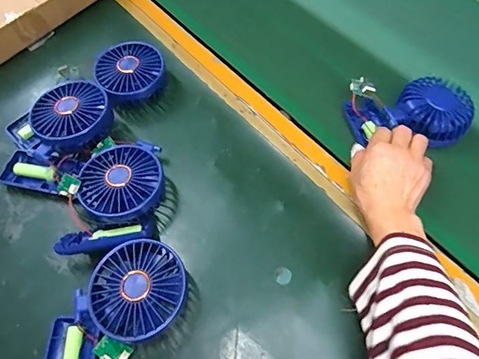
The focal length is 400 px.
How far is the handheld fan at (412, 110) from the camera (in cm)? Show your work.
Endpoints: (343, 112), (474, 112)
Actual span ≈ 15.9 cm
Span in pixels = 474 - 343 = 131 px
Depth = focal length * actual span / span in pixels = 400 * 15.9 / 131 = 48.5 cm
